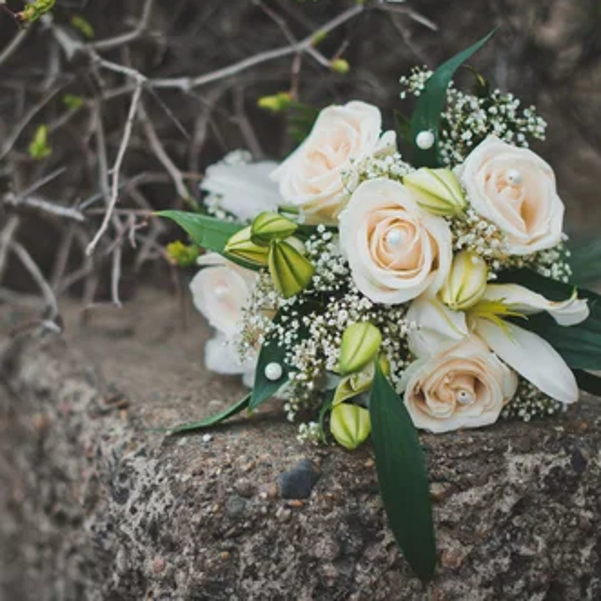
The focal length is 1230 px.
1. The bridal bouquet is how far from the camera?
roughly 65.4 cm
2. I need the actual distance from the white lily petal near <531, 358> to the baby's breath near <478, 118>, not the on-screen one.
roughly 14.5 cm
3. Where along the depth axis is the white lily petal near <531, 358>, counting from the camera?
roughly 67.6 cm
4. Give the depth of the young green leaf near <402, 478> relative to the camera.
roughly 65.1 cm
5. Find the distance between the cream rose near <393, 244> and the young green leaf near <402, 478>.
roughly 12.4 cm
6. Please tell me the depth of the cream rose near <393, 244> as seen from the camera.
roughly 65.8 cm
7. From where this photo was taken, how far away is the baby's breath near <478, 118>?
roughly 72.2 cm
